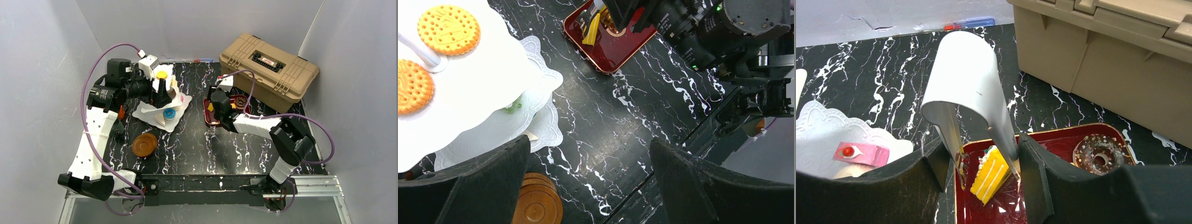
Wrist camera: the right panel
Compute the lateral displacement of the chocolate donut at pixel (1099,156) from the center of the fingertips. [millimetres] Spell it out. One hundred forty-six millimetres to the right.
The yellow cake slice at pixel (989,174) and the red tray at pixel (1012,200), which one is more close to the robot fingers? The yellow cake slice.
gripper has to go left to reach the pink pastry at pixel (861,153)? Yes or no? Yes.
